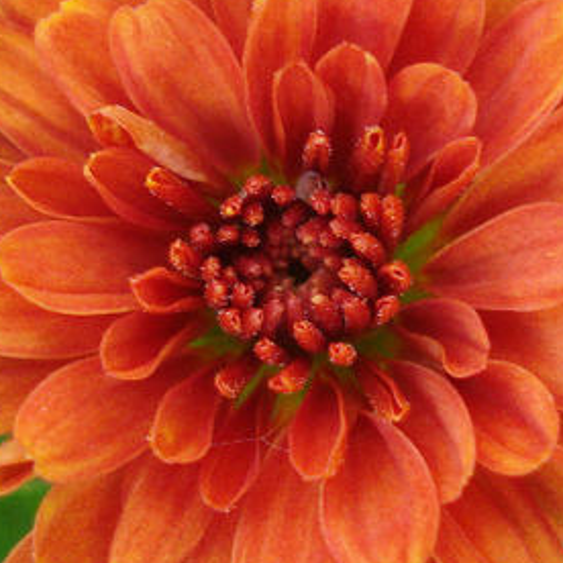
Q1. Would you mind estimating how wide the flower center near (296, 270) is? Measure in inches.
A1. Around 0.6 inches.

